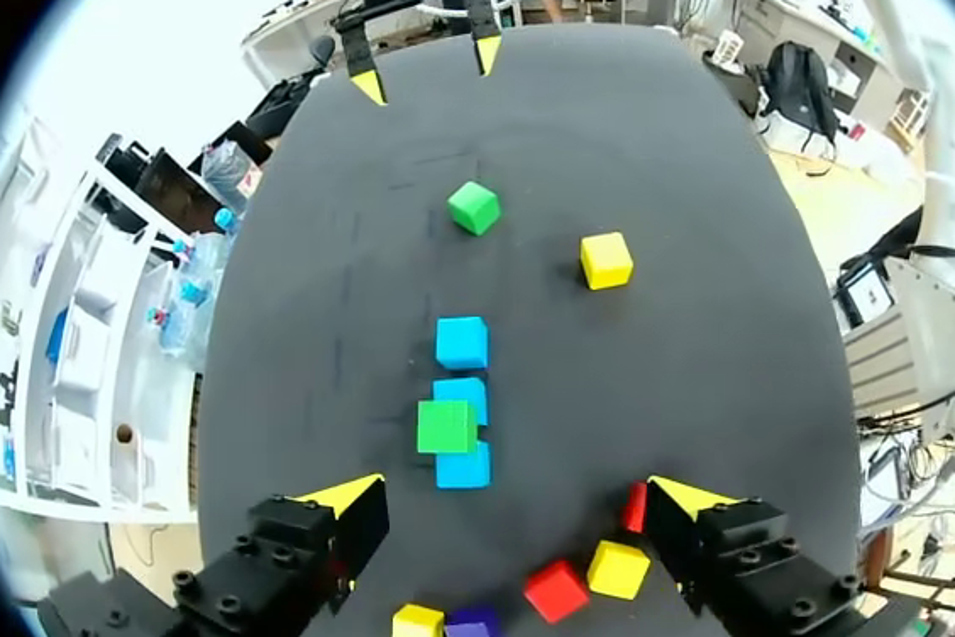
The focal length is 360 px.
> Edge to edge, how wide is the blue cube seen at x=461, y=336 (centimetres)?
3.5 cm.
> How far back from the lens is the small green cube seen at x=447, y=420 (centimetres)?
19.6 cm.
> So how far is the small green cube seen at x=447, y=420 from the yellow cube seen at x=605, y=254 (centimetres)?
15.8 cm.
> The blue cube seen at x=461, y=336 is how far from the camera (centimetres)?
24.2 cm.
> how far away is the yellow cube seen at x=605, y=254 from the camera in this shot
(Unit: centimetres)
24.6 cm.
